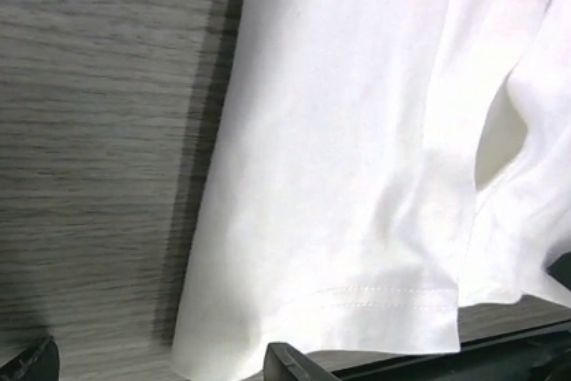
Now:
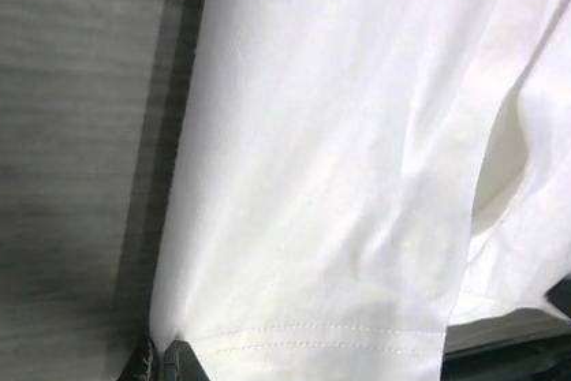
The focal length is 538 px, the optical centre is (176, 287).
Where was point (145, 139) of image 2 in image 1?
[182, 148]
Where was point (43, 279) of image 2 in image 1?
[90, 272]
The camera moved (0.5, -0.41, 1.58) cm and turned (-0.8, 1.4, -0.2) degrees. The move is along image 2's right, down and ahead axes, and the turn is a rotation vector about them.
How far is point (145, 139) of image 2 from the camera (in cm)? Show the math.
Same point in image 1: (182, 148)
Lens distortion: small
With the camera's turn undone = (182, 148) rotated by (0.8, -1.4, 0.2) degrees = (169, 140)
Disparity in x = 169 - 145 = 24 px
Pixels from centre = 169 - 176 = -7 px
Depth = (focal length * move right - pixels from centre * move ahead) / disparity = (538 * 0.5 - (-7) * 1.58) / 24 = (269 - (-11.06)) / 24 = 280.06 / 24 = 11.7 cm
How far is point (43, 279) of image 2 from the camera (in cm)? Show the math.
Same point in image 1: (90, 272)
Lens distortion: small
With the camera's turn undone = (90, 272) rotated by (0.8, -1.4, 0.2) degrees = (76, 264)
Disparity in x = 76 - 43 = 33 px
Pixels from centre = 76 - 176 = -100 px
Depth = (focal length * move right - pixels from centre * move ahead) / disparity = (538 * 0.5 - (-100) * 1.58) / 33 = (269 - (-158)) / 33 = 427 / 33 = 12.9 cm
